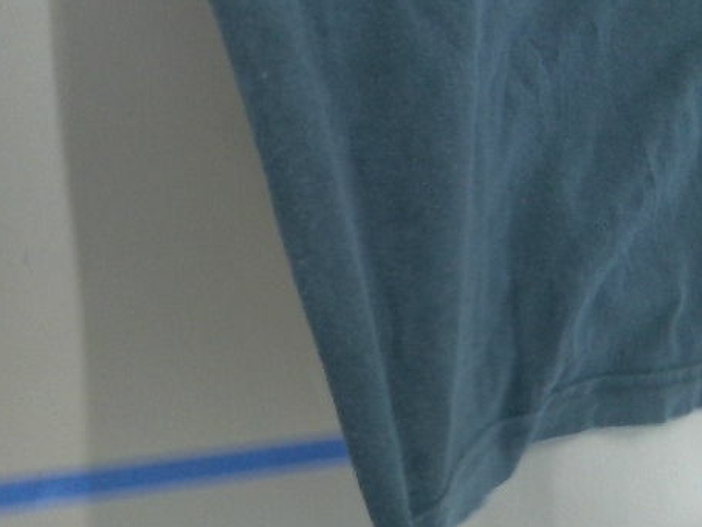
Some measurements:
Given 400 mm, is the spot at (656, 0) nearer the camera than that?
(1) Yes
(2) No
(1)
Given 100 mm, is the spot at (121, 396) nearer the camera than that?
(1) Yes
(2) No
(2)
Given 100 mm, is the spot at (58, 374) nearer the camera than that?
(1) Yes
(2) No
(2)
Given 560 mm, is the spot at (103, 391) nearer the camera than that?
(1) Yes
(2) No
(1)
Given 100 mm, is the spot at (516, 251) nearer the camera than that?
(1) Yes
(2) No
(2)
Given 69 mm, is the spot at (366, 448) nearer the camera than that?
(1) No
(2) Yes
(1)
